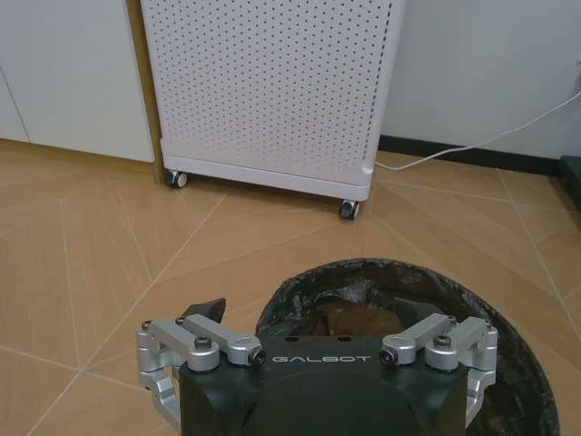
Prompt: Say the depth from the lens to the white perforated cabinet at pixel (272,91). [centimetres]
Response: 79.5 cm

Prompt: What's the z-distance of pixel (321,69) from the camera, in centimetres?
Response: 74.3 cm

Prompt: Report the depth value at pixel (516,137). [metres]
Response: 1.158 m

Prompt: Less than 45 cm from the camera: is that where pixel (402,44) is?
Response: nope

